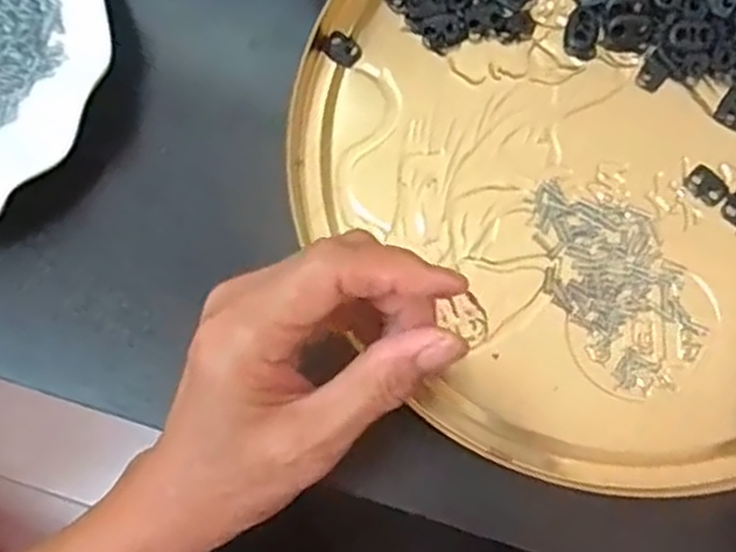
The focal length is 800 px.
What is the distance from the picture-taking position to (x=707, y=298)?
0.334m

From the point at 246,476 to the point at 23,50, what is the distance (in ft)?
0.764

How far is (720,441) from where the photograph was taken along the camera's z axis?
32.1 cm

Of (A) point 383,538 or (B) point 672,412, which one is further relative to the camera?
(A) point 383,538

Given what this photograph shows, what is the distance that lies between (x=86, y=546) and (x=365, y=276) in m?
0.146

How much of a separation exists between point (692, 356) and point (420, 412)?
4.65 inches

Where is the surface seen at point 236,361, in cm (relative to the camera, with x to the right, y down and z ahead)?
(-4.0, 2.7, 25.6)

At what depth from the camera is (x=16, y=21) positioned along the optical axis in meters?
0.387

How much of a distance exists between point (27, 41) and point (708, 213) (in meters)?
0.315

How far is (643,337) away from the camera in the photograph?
1.096 ft

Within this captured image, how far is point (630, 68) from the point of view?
36.1 centimetres

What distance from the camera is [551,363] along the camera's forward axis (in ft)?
1.106

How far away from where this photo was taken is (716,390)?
0.326m

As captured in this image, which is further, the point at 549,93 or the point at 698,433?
the point at 549,93

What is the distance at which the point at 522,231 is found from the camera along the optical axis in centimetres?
34.9

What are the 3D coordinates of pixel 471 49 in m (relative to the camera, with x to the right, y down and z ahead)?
(0.049, -0.105, 0.372)

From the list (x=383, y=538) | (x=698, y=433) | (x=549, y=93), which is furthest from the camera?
(x=383, y=538)

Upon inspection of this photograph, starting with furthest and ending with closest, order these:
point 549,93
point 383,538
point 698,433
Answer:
point 383,538, point 549,93, point 698,433

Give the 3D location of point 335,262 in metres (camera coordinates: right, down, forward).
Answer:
(-0.009, -0.004, 0.250)

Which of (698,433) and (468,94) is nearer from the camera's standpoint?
(698,433)

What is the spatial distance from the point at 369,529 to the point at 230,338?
0.963 ft

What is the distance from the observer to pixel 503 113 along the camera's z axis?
1.184 feet

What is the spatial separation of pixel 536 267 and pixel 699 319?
0.073 metres
